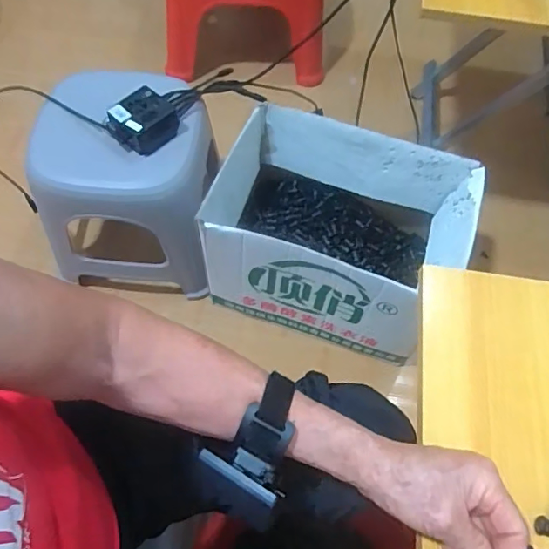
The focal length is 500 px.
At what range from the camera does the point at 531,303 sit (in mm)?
457

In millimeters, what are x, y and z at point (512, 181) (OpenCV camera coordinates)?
(562, -219, 1191)

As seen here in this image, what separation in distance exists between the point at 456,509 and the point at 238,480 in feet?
0.481

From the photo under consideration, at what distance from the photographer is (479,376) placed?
1.414 ft

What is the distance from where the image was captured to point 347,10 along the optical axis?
126.0 cm

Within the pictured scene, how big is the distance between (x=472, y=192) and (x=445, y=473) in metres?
0.587

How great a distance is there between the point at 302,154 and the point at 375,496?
0.697 m

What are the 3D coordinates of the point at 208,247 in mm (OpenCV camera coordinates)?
(-105, -42, 802)

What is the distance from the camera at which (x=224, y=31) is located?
4.915ft

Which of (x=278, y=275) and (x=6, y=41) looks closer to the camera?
(x=278, y=275)

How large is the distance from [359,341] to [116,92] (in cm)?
57.3

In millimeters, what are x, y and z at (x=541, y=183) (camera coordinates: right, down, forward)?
(621, -212, 1173)

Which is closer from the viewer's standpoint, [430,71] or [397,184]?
[397,184]

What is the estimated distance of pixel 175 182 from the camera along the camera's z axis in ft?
2.580

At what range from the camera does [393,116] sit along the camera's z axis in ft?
4.858

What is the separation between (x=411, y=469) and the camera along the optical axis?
0.329 meters

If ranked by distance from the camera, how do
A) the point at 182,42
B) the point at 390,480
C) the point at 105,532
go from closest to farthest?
the point at 390,480 < the point at 105,532 < the point at 182,42

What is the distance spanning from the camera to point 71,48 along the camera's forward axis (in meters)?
1.430

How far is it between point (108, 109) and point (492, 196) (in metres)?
0.844

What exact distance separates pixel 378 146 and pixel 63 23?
1.136 metres

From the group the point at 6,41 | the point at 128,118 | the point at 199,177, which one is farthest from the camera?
the point at 6,41

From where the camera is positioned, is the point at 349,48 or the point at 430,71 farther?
the point at 349,48

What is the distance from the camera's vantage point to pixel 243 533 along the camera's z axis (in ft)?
2.500
